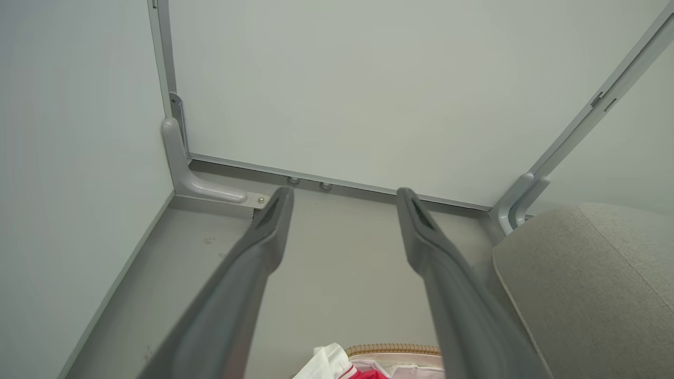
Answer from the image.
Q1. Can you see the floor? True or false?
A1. True

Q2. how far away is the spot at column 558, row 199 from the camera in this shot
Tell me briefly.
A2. 0.843 metres from the camera.

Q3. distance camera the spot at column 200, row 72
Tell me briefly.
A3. I'd estimate 0.527 metres.

